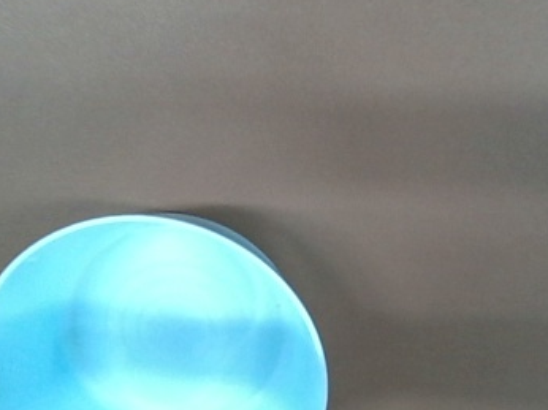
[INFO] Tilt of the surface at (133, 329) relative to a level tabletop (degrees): 1
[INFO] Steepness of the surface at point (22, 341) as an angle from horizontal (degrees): 74
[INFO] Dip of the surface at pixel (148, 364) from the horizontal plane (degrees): 0
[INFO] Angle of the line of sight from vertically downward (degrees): 14
